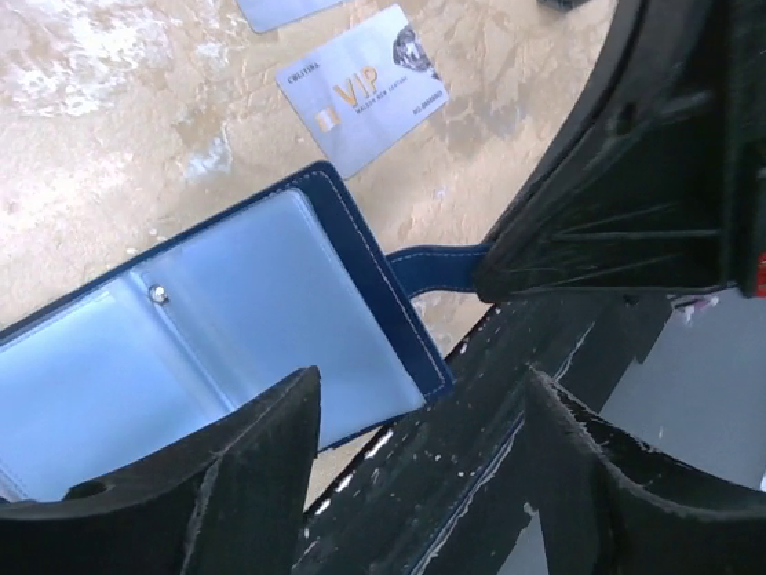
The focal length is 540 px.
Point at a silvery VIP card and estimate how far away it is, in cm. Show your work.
Pixel: (365, 87)
Edge pixels: (335, 39), (396, 139)
Span in pixels = √((396 - 335)² + (139 - 39)²) = 117 px
True span ≈ 5.2 cm
Depth = focal length × true span / span in pixels = 540 × 5.2 / 117 = 24.0 cm
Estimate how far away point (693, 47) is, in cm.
11.7
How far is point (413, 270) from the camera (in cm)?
19.7
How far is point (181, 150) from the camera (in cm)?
20.1
